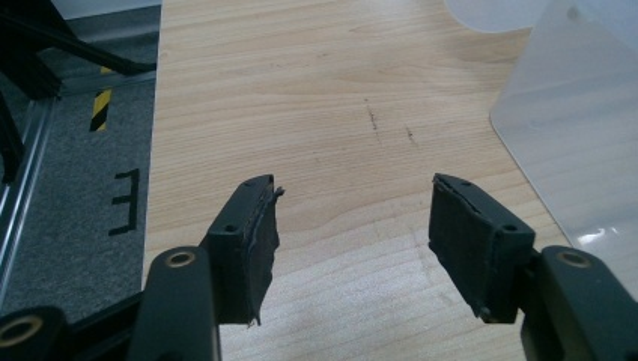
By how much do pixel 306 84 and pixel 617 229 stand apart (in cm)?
20.0

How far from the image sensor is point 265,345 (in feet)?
0.51

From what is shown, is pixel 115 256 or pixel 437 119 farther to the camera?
pixel 115 256

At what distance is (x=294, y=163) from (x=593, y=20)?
159mm

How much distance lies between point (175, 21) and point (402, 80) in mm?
208

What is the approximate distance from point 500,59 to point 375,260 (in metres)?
0.19

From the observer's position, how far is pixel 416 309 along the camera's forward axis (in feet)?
0.52

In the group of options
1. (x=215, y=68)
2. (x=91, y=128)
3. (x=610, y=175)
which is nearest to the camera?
(x=610, y=175)

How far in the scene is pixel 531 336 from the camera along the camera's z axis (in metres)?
0.07

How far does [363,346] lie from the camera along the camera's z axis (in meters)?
0.15

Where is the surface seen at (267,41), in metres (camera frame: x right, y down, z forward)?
(-0.044, -0.116, 0.272)

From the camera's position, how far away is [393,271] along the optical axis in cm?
17.0

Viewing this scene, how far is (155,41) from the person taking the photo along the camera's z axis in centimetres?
123.8

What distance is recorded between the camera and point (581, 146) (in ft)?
0.51

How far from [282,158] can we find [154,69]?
114.5cm

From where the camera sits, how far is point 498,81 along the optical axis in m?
0.24

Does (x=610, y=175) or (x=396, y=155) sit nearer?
(x=610, y=175)

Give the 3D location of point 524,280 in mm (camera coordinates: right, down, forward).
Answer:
(45, 22, 72)

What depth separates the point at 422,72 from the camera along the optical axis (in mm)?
246

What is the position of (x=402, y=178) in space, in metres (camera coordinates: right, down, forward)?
(0.050, -0.001, 0.199)

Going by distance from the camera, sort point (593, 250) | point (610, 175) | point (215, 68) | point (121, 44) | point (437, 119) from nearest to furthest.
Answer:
point (610, 175) → point (593, 250) → point (437, 119) → point (215, 68) → point (121, 44)

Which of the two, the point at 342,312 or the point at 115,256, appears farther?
the point at 115,256

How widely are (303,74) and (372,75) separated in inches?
2.07
